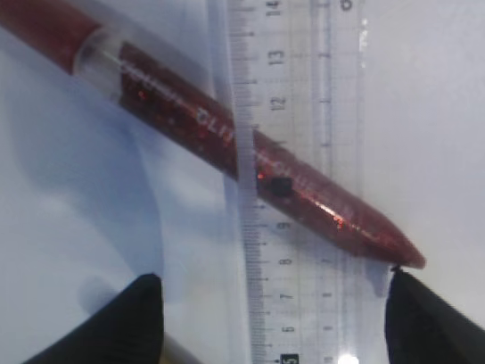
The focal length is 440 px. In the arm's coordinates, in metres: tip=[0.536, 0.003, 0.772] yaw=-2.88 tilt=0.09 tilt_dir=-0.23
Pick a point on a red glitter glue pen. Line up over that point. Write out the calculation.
Red glitter glue pen: pixel (64, 34)
Where the gripper would land: (274, 299)
Offset right in the picture ≈ -0.044 m
Offset up in the picture ≈ 0.070 m
Picture right, in the arm's axes = (cos(yaw), sin(yaw)) = (cos(-2.88), sin(-2.88)) = (-0.966, -0.259)
Picture up, in the arm's axes = (-sin(yaw), cos(yaw)) = (0.259, -0.966)
Move = offset right * picture right + offset up * picture up = -0.044 * (-0.966, -0.259) + 0.070 * (0.259, -0.966) = (0.061, -0.056) m
Goal = tip + move = (0.536, 0.003) + (0.061, -0.056) = (0.597, -0.053) m
Distance to move = sqrt(0.061^2 + (-0.056)^2) = 0.083 m
Lined up before moving (within 0.02 m)? 0.083 >= 0.02, so no
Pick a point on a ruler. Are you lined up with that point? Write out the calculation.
Ruler: pixel (296, 43)
Where the gripper would land: (274, 299)
Offset right in the picture ≈ 0.004 m
Offset up in the picture ≈ 0.068 m
Picture right, in the arm's axes = (cos(yaw), sin(yaw)) = (cos(-2.88), sin(-2.88)) = (-0.966, -0.259)
Picture up, in the arm's axes = (-sin(yaw), cos(yaw)) = (0.259, -0.966)
Move = offset right * picture right + offset up * picture up = 0.004 * (-0.966, -0.259) + 0.068 * (0.259, -0.966) = (0.014, -0.067) m
Goal = tip + move = (0.536, 0.003) + (0.014, -0.067) = (0.550, -0.064) m
Distance to move = sqrt(0.014^2 + (-0.067)^2) = 0.068 m
Lined up (within 0.02 m)? 0.068 >= 0.02, so no
